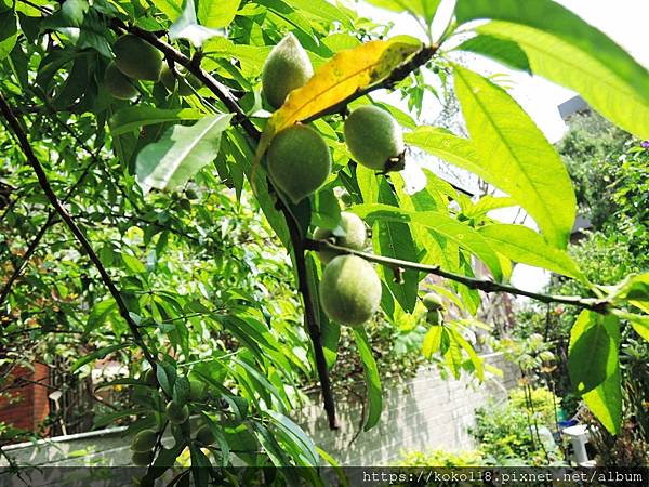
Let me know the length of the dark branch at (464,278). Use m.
0.175 m
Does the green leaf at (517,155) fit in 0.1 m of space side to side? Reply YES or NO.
YES
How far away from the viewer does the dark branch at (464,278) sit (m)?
0.413 m
